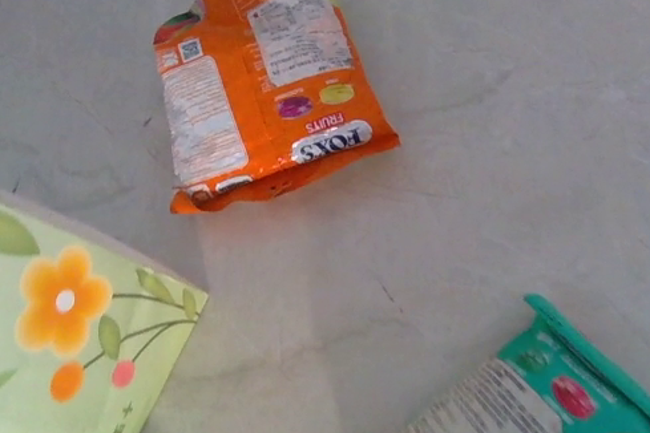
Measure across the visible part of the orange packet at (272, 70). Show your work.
Real span ≈ 11.0 cm
Endpoints: (168, 115), (350, 38)
Span in pixels = √((350 − 168)² + (115 − 38)²) = 198 px
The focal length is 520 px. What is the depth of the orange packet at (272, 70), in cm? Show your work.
Depth = focal length × real span / span in pixels = 520 × 11.0 / 198 = 28.9 cm
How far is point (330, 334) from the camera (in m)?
0.272
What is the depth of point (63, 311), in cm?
20.7
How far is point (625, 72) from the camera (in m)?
0.264
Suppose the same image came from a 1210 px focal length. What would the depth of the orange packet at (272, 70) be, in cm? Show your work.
Depth = focal length × real span / span in pixels = 1210 × 11.0 / 198 = 67.2 cm
